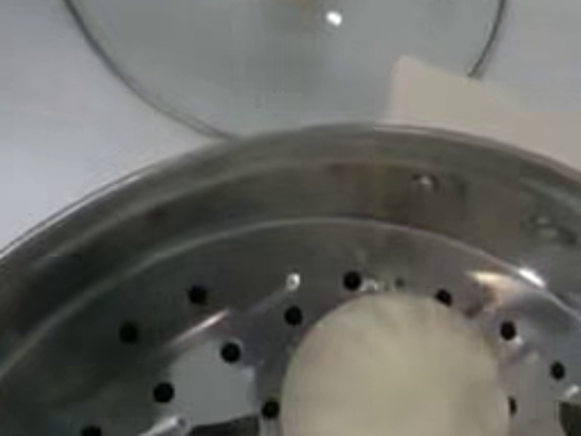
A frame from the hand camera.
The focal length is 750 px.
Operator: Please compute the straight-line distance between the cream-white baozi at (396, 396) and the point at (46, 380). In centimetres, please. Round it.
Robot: About 11 centimetres.
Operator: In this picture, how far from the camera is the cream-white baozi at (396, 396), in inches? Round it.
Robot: About 9 inches.
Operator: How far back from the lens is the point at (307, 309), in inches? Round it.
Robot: About 10 inches.
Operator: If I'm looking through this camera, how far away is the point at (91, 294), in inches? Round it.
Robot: About 10 inches.
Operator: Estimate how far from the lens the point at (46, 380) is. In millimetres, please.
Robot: About 240 millimetres.
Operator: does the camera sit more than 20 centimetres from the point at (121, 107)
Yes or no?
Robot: Yes.
